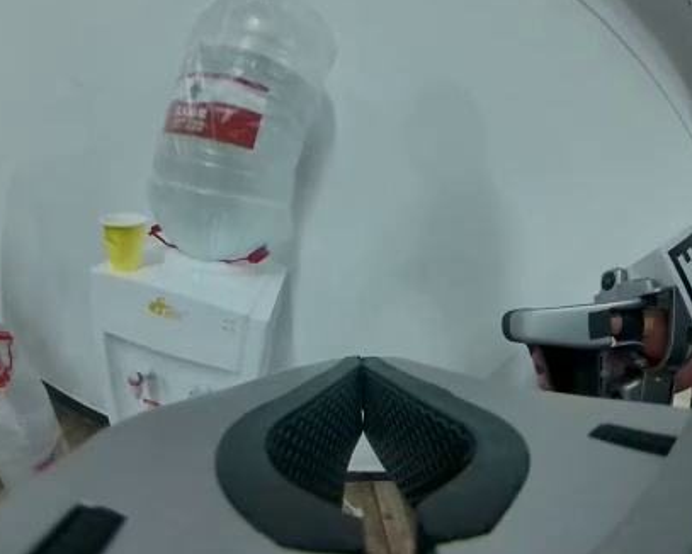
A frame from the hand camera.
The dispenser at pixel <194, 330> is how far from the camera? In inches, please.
13.6
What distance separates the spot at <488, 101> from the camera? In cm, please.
54.9
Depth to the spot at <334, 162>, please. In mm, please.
568
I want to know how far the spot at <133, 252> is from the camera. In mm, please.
319
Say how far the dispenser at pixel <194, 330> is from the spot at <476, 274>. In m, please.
0.699
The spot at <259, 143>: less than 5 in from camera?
no
